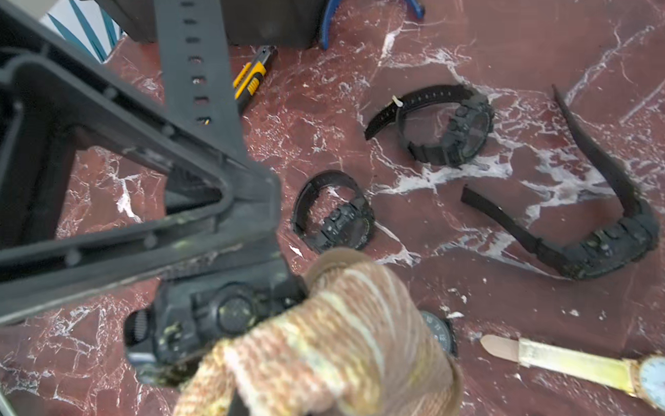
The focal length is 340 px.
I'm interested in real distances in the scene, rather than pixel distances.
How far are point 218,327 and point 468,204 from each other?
0.290 m

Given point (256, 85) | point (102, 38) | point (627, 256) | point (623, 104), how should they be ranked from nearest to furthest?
point (627, 256) < point (623, 104) < point (256, 85) < point (102, 38)

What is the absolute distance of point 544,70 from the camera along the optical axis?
14.14 inches

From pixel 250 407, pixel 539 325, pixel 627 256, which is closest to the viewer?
pixel 250 407

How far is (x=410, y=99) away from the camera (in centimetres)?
35.9

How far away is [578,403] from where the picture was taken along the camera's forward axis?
0.917 ft

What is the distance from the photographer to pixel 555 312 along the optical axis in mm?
298

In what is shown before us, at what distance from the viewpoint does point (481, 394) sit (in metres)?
0.289

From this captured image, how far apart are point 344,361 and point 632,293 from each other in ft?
0.974

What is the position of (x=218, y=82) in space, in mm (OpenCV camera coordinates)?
(-35, -36, 98)

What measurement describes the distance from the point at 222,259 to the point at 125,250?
0.023 meters

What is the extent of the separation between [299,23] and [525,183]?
0.892 feet

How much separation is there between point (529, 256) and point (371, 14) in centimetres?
30.0

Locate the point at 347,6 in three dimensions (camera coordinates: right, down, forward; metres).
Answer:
(0.017, -0.242, 0.439)

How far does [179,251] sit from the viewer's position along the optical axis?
7.4 centimetres

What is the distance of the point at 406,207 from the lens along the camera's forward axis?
13.50 inches

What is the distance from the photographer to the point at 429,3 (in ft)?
1.352

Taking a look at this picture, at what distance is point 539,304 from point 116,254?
0.310m

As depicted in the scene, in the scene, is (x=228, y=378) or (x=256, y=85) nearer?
(x=228, y=378)

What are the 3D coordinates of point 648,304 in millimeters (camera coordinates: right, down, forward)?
(211, 59, 290)

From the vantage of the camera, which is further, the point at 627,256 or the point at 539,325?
the point at 539,325

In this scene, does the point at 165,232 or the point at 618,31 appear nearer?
the point at 165,232

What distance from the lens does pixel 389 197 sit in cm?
34.9
